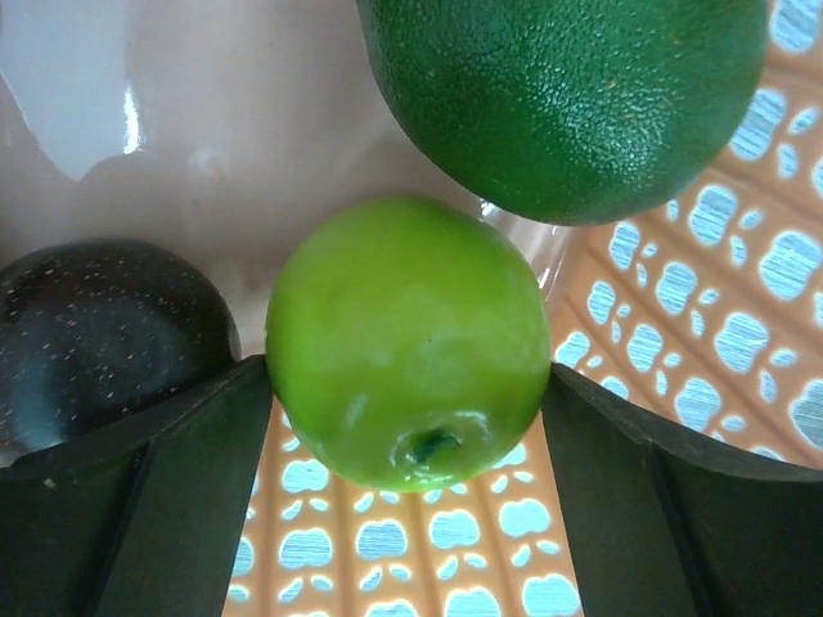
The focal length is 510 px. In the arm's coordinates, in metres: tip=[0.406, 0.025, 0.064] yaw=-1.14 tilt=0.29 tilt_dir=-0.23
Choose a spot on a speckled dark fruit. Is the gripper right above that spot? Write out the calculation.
Speckled dark fruit: at (104, 323)
Going straight down, the gripper lands at: (404, 368)
Offset right in the picture ≈ -0.068 m
Offset up in the picture ≈ 0.036 m
Picture right, in the arm's axes = (cos(yaw), sin(yaw)) = (cos(-1.14), sin(-1.14)) = (0.418, -0.909)
Picture up, in the arm's axes = (-sin(yaw), cos(yaw)) = (0.909, 0.418)
Move = offset right × picture right + offset up × picture up = -0.068 × (0.418, -0.909) + 0.036 × (0.909, 0.418) = (0.004, 0.077) m
Target = tip + move = (0.406, 0.025) + (0.004, 0.077) = (0.410, 0.102) m
Distance to move = √(0.004² + 0.077²) = 0.077 m
Lined up (within 0.02 m)? 0.077 ≥ 0.02, so no
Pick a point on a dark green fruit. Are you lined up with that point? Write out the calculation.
Dark green fruit: at (566, 90)
Going straight down, the gripper lands at: (404, 368)
Offset right in the picture ≈ 0.024 m
Offset up in the picture ≈ 0.083 m
Picture right, in the arm's axes = (cos(yaw), sin(yaw)) = (cos(-1.14), sin(-1.14)) = (0.418, -0.909)
Picture up, in the arm's axes = (-sin(yaw), cos(yaw)) = (0.909, 0.418)
Move = offset right × picture right + offset up × picture up = 0.024 × (0.418, -0.909) + 0.083 × (0.909, 0.418) = (0.085, 0.013) m
Target = tip + move = (0.406, 0.025) + (0.085, 0.013) = (0.491, 0.038) m
Distance to move = √(0.085² + 0.013²) = 0.086 m
Lined up (within 0.02 m)? 0.086 ≥ 0.02, so no
